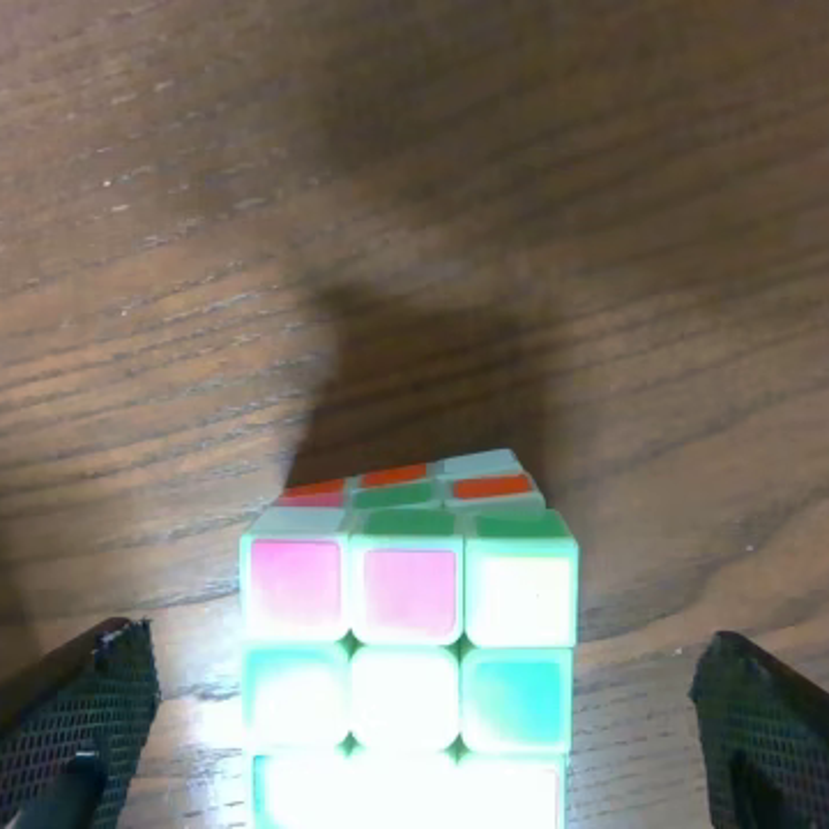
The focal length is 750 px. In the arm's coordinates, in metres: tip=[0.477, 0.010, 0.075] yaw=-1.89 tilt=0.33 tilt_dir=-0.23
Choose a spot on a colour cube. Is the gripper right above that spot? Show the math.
Colour cube: at (408, 560)
Going straight down, the gripper lands at: (424, 606)
Offset right in the picture ≈ -0.003 m
Offset up in the picture ≈ 0.009 m
Picture right, in the arm's axes = (cos(yaw), sin(yaw)) = (cos(-1.89), sin(-1.89)) = (-0.314, -0.949)
Picture up, in the arm's axes = (-sin(yaw), cos(yaw)) = (0.949, -0.314)
Move = offset right × picture right + offset up × picture up = -0.003 × (-0.314, -0.949) + 0.009 × (0.949, -0.314) = (0.009, 0.000) m
Goal = tip + move = (0.477, 0.010) + (0.009, 0.000) = (0.486, 0.010) m
Length of the move = √(0.009² + 0.000²) = 0.009 m
Lined up (within 0.02 m)? 0.009 < 0.02, so yes
